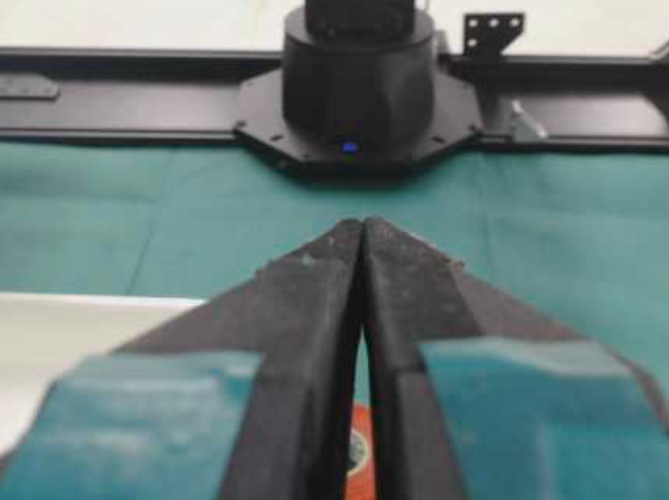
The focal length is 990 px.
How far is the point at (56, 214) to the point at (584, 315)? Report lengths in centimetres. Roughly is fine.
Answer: about 65 cm
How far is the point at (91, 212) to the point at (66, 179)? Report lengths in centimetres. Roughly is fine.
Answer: about 6 cm
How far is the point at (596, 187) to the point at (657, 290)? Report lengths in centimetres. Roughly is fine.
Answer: about 68 cm
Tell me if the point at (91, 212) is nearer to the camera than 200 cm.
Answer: yes
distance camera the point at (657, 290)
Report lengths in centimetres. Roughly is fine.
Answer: about 12 cm
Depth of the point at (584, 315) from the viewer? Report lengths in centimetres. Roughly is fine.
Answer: about 15 cm
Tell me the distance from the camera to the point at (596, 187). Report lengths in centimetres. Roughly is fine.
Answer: about 78 cm
